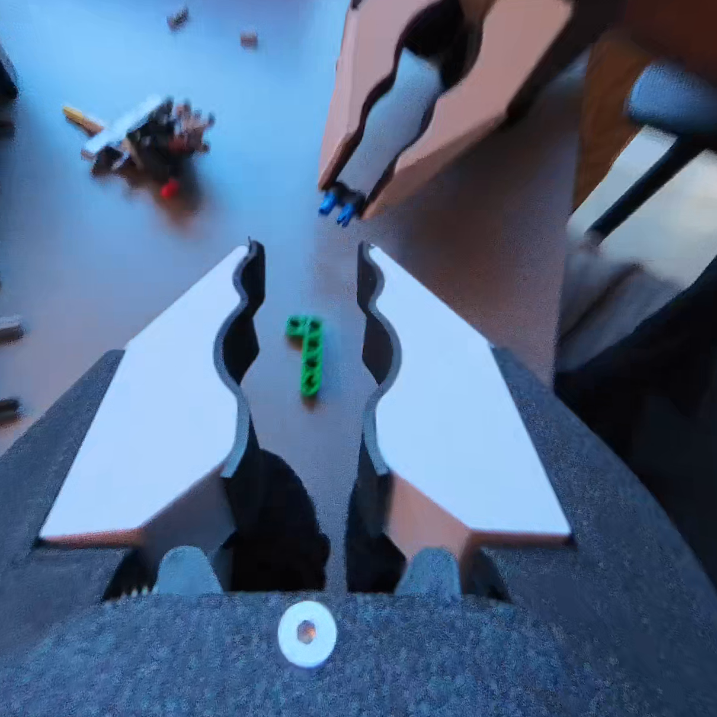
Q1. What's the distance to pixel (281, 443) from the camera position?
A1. around 18 cm

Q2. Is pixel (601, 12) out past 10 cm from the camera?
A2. yes

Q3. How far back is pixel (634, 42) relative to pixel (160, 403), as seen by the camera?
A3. around 20 cm

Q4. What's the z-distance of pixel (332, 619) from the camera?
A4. around 6 cm

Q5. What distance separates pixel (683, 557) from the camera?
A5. around 7 cm

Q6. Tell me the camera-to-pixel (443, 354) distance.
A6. around 10 cm

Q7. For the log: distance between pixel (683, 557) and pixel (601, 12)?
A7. around 18 cm

